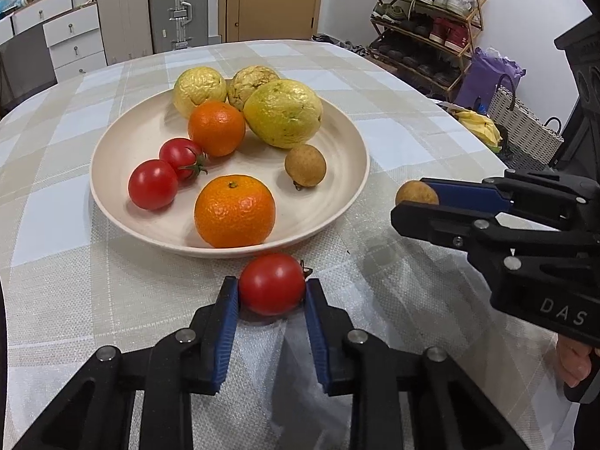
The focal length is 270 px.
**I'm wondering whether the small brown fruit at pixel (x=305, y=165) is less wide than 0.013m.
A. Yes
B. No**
B

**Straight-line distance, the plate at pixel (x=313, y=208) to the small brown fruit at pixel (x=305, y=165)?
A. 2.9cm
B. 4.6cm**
A

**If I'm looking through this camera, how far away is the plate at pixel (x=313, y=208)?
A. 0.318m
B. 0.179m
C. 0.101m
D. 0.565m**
B

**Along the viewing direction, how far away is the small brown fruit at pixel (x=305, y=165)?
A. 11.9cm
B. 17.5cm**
B

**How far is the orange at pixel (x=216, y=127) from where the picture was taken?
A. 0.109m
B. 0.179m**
B

